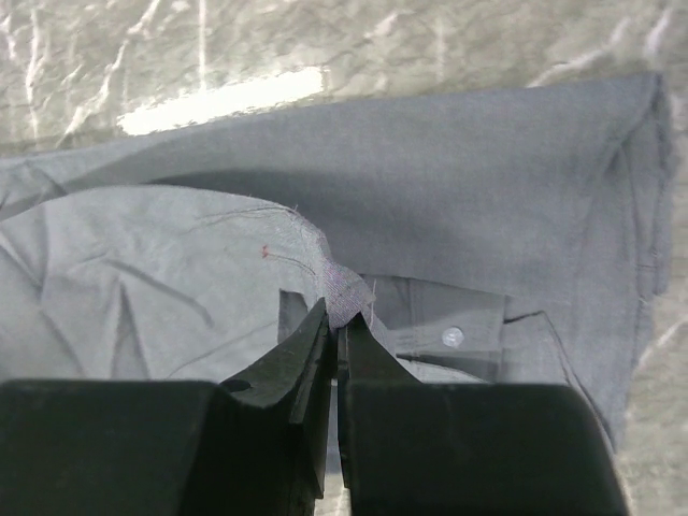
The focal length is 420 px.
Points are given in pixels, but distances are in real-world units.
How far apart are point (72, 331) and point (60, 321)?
0.033ft

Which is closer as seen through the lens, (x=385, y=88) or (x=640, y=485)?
(x=385, y=88)

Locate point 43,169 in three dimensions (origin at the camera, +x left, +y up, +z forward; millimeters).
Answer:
(183, 51, 247)

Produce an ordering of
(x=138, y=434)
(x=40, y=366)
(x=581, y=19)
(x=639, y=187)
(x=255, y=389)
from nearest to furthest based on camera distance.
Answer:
1. (x=138, y=434)
2. (x=255, y=389)
3. (x=581, y=19)
4. (x=639, y=187)
5. (x=40, y=366)

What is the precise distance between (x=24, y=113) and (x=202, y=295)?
0.496 ft

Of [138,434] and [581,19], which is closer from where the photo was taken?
[138,434]

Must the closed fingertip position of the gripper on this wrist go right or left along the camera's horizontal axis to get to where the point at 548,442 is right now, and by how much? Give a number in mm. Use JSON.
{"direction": "right", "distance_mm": 20}

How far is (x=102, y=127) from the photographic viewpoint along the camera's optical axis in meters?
0.245

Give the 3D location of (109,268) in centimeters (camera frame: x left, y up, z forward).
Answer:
(15.3, -0.8, 26.3)

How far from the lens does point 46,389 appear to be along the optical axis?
0.034 m

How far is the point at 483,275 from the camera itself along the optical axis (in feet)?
0.788

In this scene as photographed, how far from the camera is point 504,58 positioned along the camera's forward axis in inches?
7.91

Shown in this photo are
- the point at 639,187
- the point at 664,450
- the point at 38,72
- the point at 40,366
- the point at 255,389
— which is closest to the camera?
the point at 255,389

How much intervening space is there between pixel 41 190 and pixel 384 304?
22.1 cm

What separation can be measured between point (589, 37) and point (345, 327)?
18.2 centimetres

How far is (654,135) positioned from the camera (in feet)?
0.664

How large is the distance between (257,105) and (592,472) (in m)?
0.229

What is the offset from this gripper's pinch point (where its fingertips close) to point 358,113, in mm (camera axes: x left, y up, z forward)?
(-8, 93, 71)

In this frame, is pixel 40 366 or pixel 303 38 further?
pixel 40 366

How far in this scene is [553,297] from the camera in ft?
0.782

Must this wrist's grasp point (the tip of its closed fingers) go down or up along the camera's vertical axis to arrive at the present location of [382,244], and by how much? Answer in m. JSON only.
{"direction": "up", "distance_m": 0.025}

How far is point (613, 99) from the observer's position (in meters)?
0.200

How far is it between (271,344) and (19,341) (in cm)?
19.3

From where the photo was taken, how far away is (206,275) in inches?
9.97

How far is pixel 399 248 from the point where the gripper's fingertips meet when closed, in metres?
0.101

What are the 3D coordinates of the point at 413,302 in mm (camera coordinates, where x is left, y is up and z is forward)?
(-36, -28, 252)

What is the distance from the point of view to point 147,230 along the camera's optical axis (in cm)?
25.1
